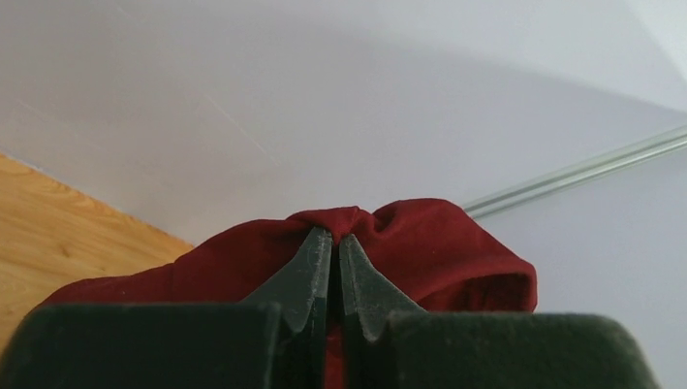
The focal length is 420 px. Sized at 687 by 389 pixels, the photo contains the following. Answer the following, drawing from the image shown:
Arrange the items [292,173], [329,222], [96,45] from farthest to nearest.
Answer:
1. [292,173]
2. [96,45]
3. [329,222]

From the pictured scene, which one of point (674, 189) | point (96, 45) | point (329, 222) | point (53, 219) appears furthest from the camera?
point (674, 189)

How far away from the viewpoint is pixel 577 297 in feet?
2.320

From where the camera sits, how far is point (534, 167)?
75.1 centimetres

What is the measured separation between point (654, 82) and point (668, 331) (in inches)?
14.84

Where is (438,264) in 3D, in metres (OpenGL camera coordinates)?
(0.036, -0.027, -0.160)

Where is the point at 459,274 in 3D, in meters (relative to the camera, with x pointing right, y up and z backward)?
(0.043, -0.029, -0.156)

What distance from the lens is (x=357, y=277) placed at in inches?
3.83

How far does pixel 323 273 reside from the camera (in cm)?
10.4

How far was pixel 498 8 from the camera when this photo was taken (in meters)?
0.431

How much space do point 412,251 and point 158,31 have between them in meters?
0.331

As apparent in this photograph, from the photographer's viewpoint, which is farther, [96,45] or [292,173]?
[292,173]

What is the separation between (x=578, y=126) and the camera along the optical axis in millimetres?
660

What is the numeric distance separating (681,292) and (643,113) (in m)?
0.287

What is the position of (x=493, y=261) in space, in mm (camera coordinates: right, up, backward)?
(58, -26, -162)

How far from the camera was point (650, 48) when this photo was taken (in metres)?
0.534

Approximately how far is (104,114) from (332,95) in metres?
0.250

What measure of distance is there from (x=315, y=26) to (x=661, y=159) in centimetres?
68.0

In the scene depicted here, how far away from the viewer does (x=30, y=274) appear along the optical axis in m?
0.437

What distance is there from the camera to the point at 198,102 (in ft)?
1.484

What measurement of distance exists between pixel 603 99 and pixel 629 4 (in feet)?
0.572

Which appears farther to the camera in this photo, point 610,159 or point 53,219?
point 610,159

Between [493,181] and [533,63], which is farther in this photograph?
[493,181]
